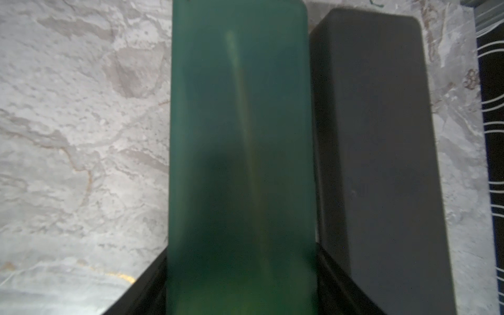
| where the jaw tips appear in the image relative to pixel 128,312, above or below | above |
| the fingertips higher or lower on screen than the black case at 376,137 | lower |
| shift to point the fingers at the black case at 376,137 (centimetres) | 7.3 right; 5.2 up |
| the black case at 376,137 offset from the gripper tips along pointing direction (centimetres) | 3.0 |
